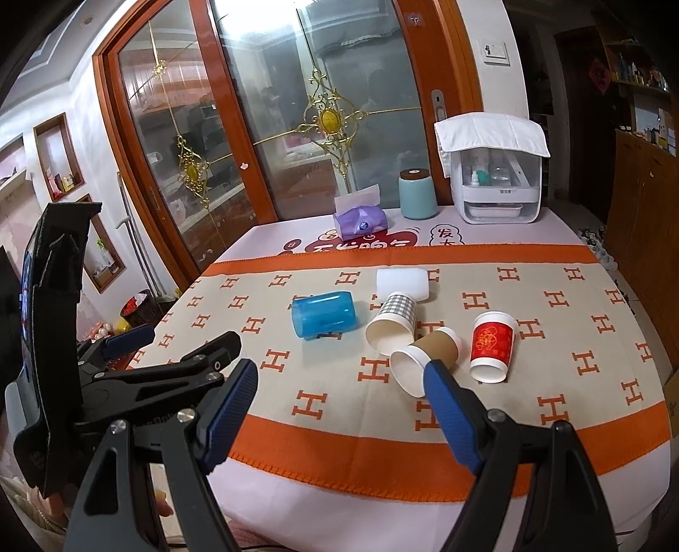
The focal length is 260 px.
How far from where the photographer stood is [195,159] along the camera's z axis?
920 mm

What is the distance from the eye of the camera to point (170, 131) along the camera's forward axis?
847mm

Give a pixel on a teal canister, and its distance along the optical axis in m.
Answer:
[417, 193], 0.665 m

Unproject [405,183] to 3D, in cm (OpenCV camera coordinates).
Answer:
(18.2, -30.3, 66.4)

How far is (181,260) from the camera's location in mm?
1324

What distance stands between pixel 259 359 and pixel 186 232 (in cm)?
119.4

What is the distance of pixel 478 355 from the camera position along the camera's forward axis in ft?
0.947

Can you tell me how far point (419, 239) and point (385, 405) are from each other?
44.5cm

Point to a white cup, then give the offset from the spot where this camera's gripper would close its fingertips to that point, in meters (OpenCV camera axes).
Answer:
(402, 283), offset (0.104, -0.051, 0.303)

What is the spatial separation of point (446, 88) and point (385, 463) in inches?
35.07

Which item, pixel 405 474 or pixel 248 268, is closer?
pixel 405 474

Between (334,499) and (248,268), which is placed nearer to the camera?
(334,499)

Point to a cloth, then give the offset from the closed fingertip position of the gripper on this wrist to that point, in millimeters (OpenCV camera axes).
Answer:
(493, 132), offset (366, -420, 326)

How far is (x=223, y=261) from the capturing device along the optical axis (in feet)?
2.644

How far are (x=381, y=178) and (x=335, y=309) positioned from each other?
594 mm

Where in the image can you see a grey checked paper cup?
[393, 324]

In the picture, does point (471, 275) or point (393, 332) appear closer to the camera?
point (393, 332)

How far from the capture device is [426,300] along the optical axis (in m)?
0.456

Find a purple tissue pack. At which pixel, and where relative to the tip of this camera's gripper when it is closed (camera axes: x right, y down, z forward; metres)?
(361, 221), offset (0.056, -0.229, 0.556)

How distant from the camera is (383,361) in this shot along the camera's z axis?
1.236 ft

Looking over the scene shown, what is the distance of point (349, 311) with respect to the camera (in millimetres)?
422

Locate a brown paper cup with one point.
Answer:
[425, 359]

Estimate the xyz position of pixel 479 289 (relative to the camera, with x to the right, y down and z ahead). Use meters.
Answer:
(0.263, -0.005, 0.439)
